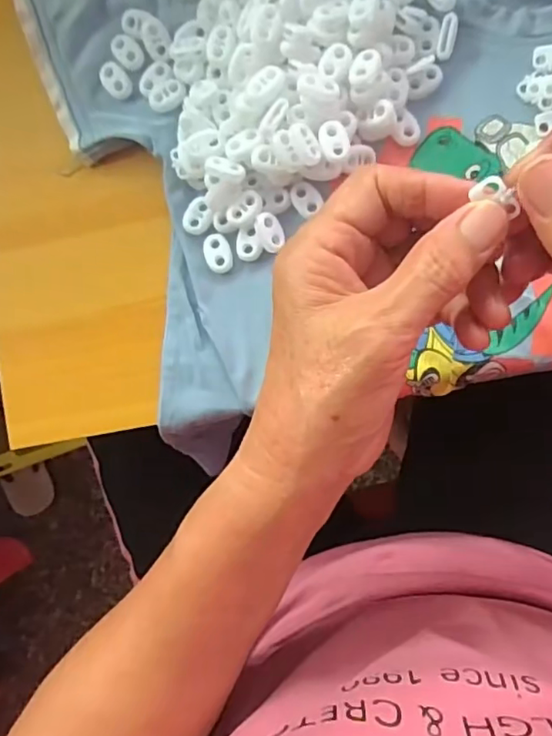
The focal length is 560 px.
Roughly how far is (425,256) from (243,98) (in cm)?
16.3

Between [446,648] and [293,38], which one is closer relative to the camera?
[446,648]

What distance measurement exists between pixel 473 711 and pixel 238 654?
0.106 meters

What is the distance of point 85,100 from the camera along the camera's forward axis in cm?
33.6

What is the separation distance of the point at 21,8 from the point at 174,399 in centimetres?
24.8

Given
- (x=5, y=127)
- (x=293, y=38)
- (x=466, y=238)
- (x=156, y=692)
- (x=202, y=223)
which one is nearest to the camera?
(x=466, y=238)

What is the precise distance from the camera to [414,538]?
39.2 cm

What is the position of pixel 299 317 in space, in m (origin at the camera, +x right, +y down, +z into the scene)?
(0.009, -0.018, 0.203)

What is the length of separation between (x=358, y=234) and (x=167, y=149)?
162 millimetres

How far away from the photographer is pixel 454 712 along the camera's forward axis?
218 mm

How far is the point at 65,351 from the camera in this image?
33.3cm

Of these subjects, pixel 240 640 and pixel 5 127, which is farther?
pixel 5 127

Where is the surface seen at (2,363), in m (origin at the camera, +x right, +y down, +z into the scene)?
(-0.165, -0.003, 0.343)

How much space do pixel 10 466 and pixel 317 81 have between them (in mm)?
552

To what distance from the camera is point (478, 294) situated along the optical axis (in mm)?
214

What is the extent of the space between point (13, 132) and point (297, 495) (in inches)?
11.96

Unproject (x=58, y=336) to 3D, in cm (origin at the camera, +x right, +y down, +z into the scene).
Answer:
(-12.9, -1.9, 33.6)

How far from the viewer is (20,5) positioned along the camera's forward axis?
1.100 feet

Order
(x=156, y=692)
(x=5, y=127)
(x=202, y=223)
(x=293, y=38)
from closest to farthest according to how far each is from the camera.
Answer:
(x=156, y=692) < (x=293, y=38) < (x=202, y=223) < (x=5, y=127)

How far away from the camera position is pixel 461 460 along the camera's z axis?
1.645 ft

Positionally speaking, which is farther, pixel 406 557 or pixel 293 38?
pixel 406 557

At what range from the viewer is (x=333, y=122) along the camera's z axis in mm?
294

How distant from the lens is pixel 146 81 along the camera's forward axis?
0.328 m
